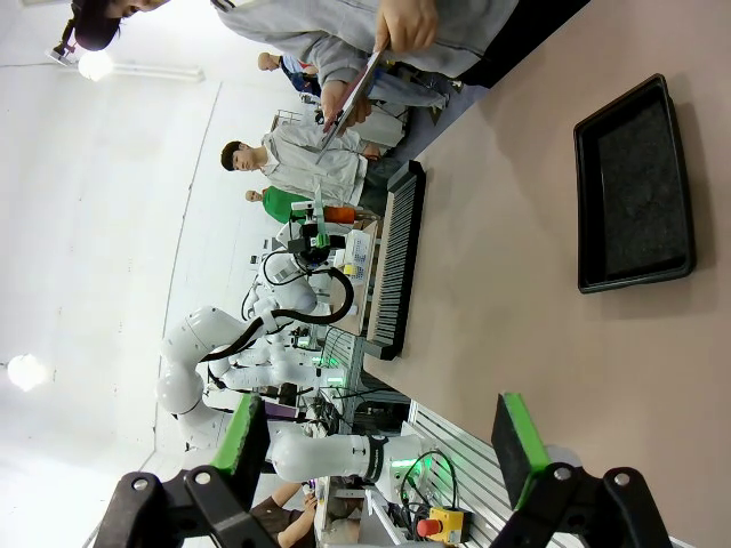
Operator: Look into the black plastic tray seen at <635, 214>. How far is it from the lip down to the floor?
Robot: 1.8cm
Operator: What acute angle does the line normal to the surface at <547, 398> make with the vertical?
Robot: 0°
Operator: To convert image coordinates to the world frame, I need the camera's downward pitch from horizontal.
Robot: 13°
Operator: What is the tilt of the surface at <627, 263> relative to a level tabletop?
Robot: 5°
